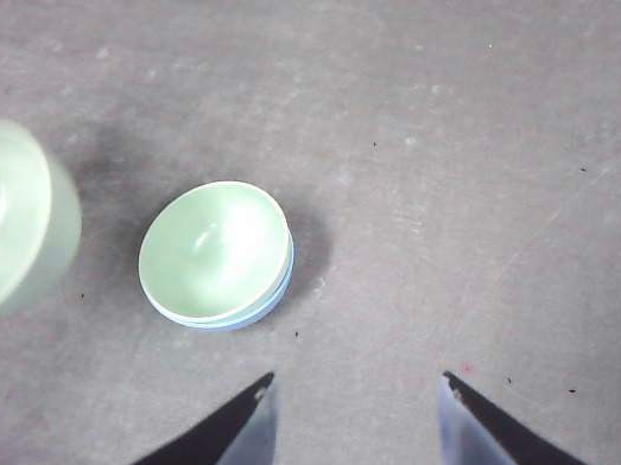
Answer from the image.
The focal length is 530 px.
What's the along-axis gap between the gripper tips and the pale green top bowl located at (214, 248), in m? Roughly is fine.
around 0.39 m
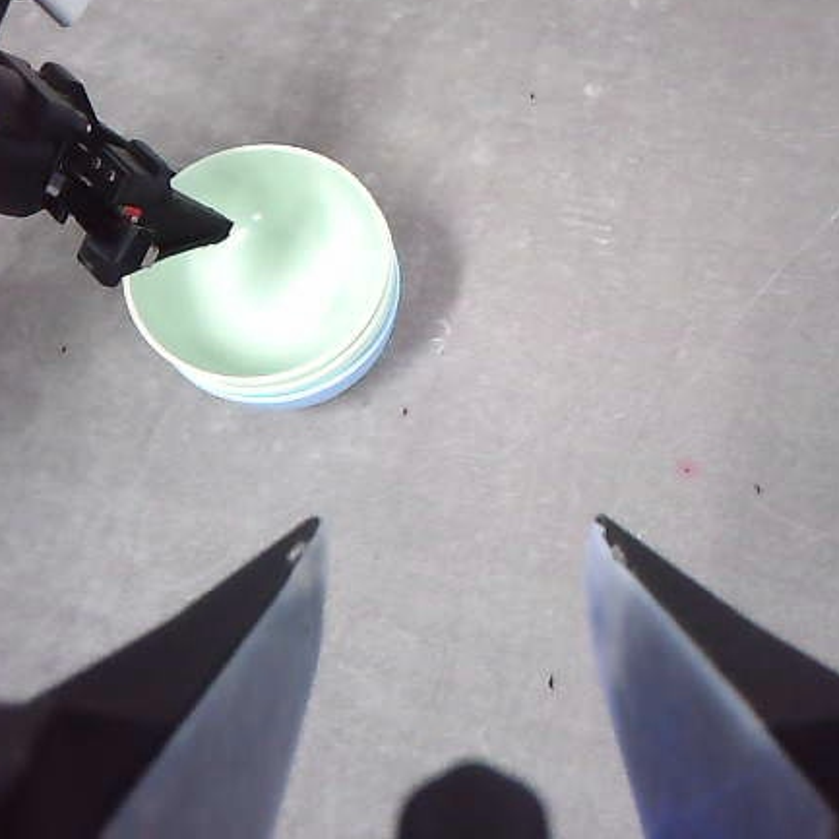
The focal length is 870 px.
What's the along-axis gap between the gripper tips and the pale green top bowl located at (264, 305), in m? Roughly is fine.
around 0.38 m
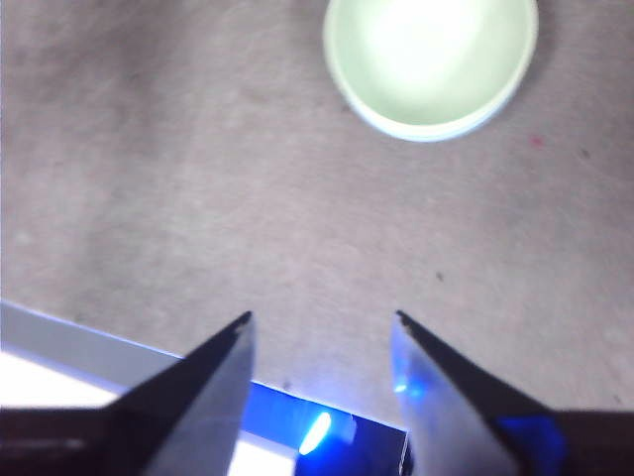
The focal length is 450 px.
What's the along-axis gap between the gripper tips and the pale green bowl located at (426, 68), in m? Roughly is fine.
around 0.29 m
